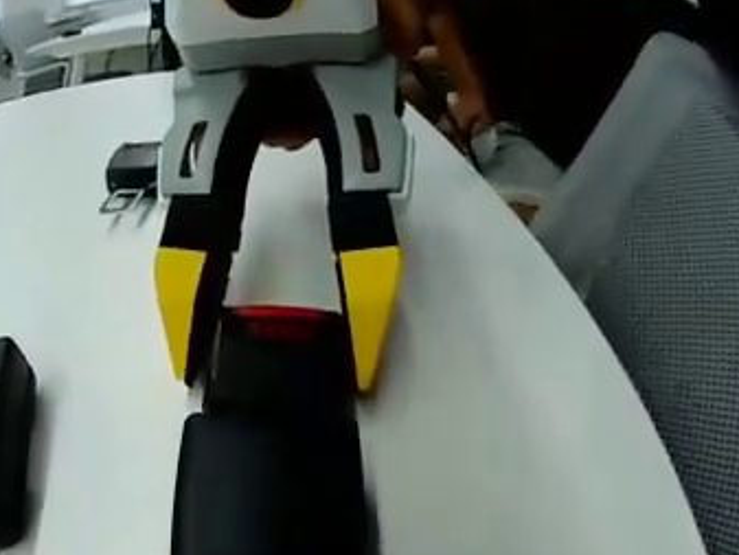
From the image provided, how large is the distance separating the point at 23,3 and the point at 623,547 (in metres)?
4.213

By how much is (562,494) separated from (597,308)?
16.3cm

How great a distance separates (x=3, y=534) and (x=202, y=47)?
0.185m

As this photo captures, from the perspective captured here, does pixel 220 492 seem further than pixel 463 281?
No

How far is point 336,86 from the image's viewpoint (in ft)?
0.585

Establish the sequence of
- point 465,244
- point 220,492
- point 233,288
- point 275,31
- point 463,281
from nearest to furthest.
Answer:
point 220,492, point 275,31, point 233,288, point 463,281, point 465,244

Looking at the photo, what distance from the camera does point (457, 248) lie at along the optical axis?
0.262 m

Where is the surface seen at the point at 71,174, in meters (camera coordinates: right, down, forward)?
(-0.220, -0.090, 0.297)

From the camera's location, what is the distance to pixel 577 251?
294 millimetres

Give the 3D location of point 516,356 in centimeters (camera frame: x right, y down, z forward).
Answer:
(6.7, 3.2, 19.9)

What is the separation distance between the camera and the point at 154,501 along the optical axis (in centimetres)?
11.9

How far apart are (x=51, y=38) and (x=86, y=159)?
207.5 cm

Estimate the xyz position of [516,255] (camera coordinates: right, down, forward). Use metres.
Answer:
(0.088, -0.015, 0.268)

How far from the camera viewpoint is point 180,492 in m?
0.096

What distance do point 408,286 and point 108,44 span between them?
1.753m

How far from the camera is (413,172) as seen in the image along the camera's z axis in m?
0.339

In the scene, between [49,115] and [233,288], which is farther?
[49,115]

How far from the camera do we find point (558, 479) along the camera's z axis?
0.495 ft

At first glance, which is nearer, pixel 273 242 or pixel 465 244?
pixel 273 242

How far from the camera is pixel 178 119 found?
0.173m

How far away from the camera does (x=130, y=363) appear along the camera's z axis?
16.2 cm

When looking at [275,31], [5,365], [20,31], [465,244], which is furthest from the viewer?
[20,31]
